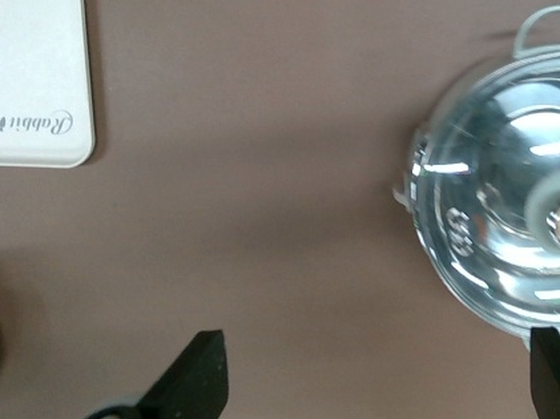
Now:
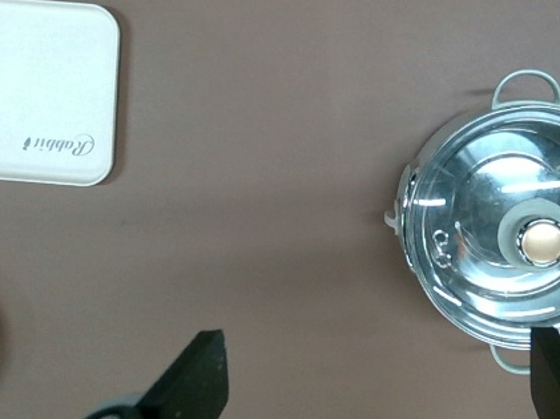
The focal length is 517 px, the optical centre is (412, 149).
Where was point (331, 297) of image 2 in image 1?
[344, 276]
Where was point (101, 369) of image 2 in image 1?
[111, 355]
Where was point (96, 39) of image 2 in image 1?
[58, 1]
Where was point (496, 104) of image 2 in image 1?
[521, 51]
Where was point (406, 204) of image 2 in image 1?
[416, 176]
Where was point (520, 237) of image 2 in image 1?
[552, 217]
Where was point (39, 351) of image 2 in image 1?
[47, 339]
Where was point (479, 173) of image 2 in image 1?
[504, 133]
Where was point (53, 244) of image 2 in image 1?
[45, 230]
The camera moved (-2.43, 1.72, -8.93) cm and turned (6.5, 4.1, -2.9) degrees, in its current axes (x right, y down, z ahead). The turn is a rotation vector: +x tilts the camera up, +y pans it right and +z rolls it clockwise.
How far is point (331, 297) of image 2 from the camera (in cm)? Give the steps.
Same point in image 1: (344, 276)
Lens distortion: small
Corrected for the turn = (344, 276) rotated by (-6.5, -4.1, 2.9) degrees = (295, 338)
Shift in y = 338 - 297 = 41 px
Pixels from centre = 338 - 149 = 189 px
Depth = (focal length × move down - pixels from centre × move ahead) / shift = (517 × 1.72 - 189 × (-8.93)) / 41 = (889.24 - (-1687.77)) / 41 = 2577.01 / 41 = 62.9 cm
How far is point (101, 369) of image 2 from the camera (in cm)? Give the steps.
Same point in image 1: (111, 355)
Lens distortion: small
Corrected for the turn = (111, 355) rotated by (-6.5, -4.1, 2.9) degrees = (28, 420)
Shift in x = 28 - 101 = -73 px
Pixels from centre = 28 - 412 = -384 px
Depth = (focal length × move right - pixels from centre × move ahead) / shift = (517 × (-2.43) - (-384) × (-8.93)) / (-73) = (-1256.31 - 3429.12) / (-73) = -4685.43 / (-73) = 64.2 cm
